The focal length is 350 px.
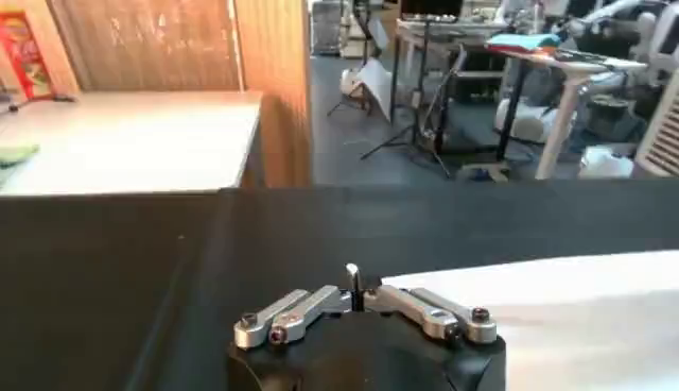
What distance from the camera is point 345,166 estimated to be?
2.489 meters

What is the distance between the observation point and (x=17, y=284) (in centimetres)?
36.7

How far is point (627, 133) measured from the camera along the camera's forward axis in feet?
8.842

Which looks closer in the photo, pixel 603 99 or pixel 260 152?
pixel 260 152

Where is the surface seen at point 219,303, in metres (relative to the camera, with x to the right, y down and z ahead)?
(-0.118, 0.107, 0.348)

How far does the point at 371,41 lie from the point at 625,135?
2.536 m

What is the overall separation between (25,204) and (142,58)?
0.771 metres

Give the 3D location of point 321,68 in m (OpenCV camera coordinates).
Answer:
(-0.225, -1.900, 5.226)

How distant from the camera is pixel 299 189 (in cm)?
53.4

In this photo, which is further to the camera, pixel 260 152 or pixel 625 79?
pixel 625 79

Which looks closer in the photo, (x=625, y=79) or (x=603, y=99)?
(x=625, y=79)

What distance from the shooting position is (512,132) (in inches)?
112.10

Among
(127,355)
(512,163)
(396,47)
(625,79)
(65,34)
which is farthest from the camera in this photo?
(396,47)

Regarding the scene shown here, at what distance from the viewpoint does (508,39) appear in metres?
1.831

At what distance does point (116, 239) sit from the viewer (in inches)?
16.97

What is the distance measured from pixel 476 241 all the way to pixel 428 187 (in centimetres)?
13.4

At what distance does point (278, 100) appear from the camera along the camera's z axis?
998 millimetres

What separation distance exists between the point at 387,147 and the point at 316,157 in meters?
0.574

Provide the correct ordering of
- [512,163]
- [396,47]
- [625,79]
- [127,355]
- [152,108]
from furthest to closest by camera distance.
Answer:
[396,47] → [512,163] → [625,79] → [152,108] → [127,355]

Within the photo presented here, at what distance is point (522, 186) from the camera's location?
54.4cm

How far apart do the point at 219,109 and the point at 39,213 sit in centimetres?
48.3

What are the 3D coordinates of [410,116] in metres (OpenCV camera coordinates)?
(0.706, -0.769, 3.387)

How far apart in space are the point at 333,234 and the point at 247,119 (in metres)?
0.482
